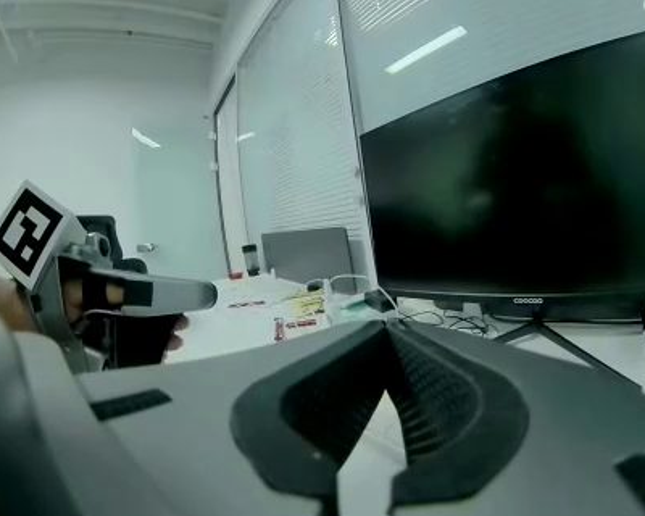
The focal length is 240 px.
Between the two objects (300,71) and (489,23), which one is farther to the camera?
(300,71)

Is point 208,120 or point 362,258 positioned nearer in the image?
point 362,258

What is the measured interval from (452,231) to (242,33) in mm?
2212

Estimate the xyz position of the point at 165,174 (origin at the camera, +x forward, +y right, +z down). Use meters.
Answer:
(2.312, -1.644, -0.761)

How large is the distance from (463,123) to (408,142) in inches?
4.48

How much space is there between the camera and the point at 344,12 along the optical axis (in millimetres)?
636

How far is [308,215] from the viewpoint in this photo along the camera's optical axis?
1.052 meters

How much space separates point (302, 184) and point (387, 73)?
59.9 cm

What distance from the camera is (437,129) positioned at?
343mm

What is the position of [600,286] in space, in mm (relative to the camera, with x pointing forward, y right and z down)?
(200, 357, 63)

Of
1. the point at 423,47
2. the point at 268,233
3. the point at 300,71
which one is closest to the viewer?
the point at 423,47

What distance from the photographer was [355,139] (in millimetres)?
709

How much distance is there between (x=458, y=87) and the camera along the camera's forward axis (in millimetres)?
410

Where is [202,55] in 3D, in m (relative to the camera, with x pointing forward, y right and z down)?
(2.219, -1.558, -2.219)

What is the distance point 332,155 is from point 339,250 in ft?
1.129

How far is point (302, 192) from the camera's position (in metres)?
1.065

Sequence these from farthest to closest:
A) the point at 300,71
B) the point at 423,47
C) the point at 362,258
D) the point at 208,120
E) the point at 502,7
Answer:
the point at 208,120 → the point at 300,71 → the point at 362,258 → the point at 423,47 → the point at 502,7

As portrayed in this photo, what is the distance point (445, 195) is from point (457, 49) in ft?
1.304

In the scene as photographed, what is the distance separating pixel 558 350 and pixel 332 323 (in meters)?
0.462

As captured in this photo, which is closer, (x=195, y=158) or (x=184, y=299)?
(x=184, y=299)

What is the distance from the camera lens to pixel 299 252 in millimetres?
1110

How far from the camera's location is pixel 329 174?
0.873 m

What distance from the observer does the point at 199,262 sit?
8.442 ft
